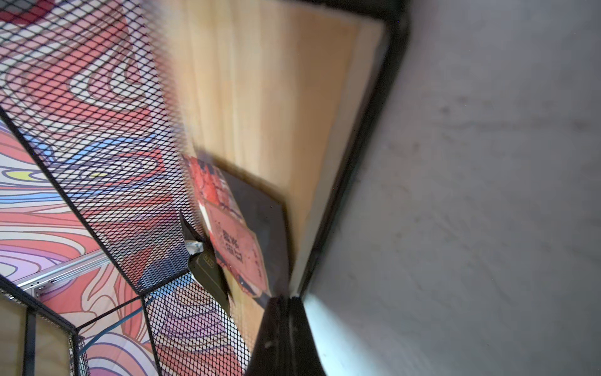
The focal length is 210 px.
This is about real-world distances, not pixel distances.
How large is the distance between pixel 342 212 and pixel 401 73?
0.119ft

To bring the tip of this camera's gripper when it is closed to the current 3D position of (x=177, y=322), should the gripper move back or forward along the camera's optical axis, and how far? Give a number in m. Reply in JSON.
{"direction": "forward", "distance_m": 0.485}

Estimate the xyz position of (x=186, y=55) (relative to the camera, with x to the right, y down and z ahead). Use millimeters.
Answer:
(-44, -51, 87)

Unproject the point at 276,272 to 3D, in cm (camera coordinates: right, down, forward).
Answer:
(-0.6, 3.1, 8.4)

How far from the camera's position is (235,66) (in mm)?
63

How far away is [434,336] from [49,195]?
0.681m

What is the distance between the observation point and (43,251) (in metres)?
0.533

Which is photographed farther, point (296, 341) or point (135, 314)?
point (135, 314)

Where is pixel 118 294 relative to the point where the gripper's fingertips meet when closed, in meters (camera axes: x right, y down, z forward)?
(-0.491, 0.228, 0.497)

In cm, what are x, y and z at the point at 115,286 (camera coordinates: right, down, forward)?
(-50.6, 26.3, 60.1)

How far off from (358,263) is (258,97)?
2.20 inches

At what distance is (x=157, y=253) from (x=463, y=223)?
0.269 m

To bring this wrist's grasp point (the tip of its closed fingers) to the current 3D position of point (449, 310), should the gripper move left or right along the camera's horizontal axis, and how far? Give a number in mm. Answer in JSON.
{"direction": "right", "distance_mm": 35}

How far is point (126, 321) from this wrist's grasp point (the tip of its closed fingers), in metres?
0.701

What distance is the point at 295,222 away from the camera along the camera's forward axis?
2.79 inches

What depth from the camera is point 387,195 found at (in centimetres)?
5.0

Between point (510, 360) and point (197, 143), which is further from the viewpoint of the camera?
point (197, 143)

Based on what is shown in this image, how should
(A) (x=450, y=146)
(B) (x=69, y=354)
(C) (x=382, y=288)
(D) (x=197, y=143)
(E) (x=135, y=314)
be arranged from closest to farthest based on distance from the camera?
1. (A) (x=450, y=146)
2. (C) (x=382, y=288)
3. (D) (x=197, y=143)
4. (B) (x=69, y=354)
5. (E) (x=135, y=314)

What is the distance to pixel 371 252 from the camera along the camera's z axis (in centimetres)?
6.0

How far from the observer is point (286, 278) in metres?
0.083

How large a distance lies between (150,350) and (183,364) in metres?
0.093

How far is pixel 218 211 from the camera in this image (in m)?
0.107

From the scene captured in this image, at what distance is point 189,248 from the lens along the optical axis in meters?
0.188

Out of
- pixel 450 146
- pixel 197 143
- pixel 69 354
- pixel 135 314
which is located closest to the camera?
pixel 450 146

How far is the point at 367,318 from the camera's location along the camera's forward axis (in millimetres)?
71

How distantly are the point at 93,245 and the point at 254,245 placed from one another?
0.772m
